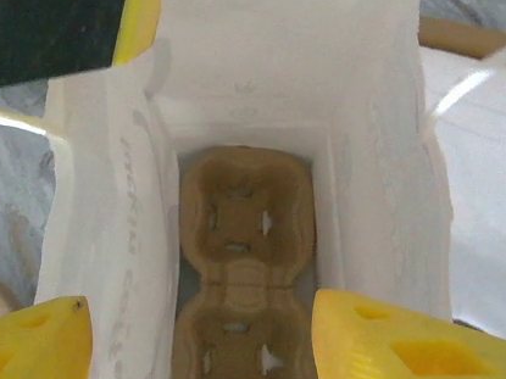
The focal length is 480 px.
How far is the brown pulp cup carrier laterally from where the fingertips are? 37 mm to the right
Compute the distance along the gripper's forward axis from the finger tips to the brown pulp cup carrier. 179 mm
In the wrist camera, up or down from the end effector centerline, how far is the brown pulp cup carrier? 245 mm down
